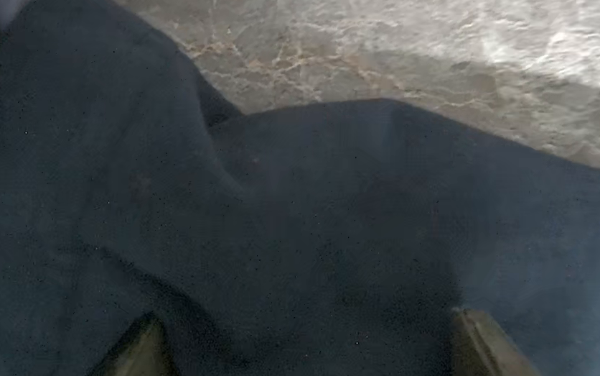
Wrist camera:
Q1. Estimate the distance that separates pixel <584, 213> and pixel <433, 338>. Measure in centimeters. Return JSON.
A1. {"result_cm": 4.4}

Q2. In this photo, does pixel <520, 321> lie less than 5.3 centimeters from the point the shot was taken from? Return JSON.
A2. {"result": false}

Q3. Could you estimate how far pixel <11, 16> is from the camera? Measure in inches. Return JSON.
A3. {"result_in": 3.6}

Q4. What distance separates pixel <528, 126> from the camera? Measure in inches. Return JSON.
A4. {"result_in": 5.3}

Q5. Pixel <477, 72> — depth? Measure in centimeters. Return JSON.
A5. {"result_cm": 13.1}

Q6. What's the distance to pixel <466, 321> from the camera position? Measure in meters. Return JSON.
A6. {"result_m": 0.093}

